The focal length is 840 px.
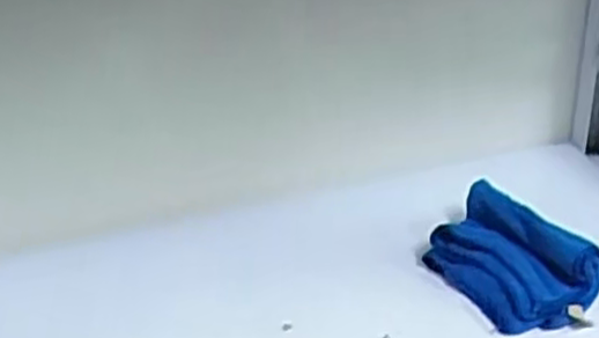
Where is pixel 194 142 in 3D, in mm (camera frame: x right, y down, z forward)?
(-108, -27, 872)

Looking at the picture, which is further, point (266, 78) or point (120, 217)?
point (120, 217)

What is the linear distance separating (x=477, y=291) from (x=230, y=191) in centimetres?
30.5

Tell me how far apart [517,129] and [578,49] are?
0.135 metres

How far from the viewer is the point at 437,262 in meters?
0.952

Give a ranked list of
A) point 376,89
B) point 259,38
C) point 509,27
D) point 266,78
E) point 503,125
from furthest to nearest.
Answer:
point 503,125 → point 509,27 → point 376,89 → point 266,78 → point 259,38

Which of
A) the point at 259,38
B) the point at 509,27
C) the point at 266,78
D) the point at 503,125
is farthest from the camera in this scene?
the point at 503,125

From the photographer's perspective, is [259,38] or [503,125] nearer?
[259,38]

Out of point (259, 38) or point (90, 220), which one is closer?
point (259, 38)

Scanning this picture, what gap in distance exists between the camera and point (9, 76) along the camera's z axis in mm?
774

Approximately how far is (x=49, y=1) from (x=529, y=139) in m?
0.731

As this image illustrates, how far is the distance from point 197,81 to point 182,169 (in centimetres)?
20.7

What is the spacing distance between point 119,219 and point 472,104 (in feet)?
1.473

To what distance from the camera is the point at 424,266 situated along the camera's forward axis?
0.973 m

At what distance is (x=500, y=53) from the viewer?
3.190 ft

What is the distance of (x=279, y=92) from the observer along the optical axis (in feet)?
2.550

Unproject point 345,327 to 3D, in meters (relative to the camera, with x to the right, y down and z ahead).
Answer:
(0.049, 0.169, 0.902)

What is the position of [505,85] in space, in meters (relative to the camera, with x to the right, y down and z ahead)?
(0.258, -0.105, 1.041)

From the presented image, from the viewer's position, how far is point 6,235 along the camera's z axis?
1023 mm

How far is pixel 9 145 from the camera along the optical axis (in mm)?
874

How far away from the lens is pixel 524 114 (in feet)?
3.646

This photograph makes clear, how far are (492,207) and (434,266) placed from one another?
3.75 inches

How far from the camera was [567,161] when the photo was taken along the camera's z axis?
1.156 metres
